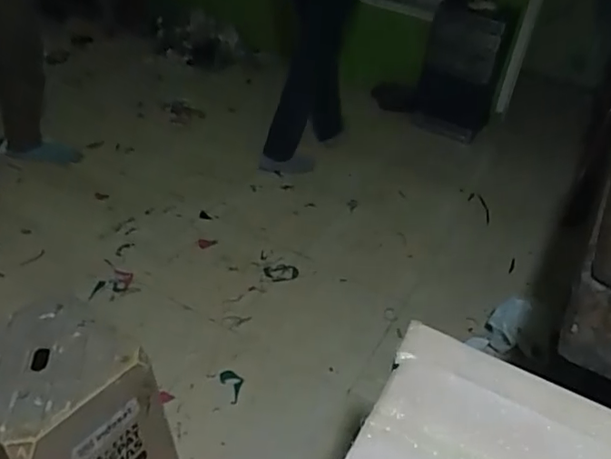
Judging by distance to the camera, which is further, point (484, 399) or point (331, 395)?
point (331, 395)

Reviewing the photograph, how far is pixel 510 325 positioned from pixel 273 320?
2.330 feet

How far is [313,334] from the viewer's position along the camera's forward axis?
1740 millimetres

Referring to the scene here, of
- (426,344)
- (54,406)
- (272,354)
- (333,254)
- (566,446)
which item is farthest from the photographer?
(333,254)

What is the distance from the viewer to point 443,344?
28.88 inches

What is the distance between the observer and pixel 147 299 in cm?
178.0

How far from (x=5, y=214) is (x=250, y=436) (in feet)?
3.628

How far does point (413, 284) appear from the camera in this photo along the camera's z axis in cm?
193.1

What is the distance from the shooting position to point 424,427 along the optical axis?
0.648m

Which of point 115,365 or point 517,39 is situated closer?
point 115,365

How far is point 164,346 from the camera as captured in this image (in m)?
1.611

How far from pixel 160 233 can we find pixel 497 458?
1525 mm

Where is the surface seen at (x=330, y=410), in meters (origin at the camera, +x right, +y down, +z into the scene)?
(0.070, 0.480, 1.531)

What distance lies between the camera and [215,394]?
5.050ft

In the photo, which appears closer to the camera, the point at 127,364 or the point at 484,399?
the point at 484,399

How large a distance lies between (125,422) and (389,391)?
654mm

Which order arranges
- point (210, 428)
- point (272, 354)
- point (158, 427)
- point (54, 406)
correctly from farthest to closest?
point (272, 354) → point (210, 428) → point (158, 427) → point (54, 406)

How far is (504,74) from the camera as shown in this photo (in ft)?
7.672

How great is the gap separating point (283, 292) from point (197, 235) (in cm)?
37.8

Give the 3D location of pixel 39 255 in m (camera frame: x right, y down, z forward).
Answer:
(-0.831, 0.082, 1.875)

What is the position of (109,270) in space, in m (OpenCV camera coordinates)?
(-0.616, 0.129, 1.870)

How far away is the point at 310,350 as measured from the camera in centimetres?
168.5

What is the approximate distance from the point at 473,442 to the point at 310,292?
1.249 metres
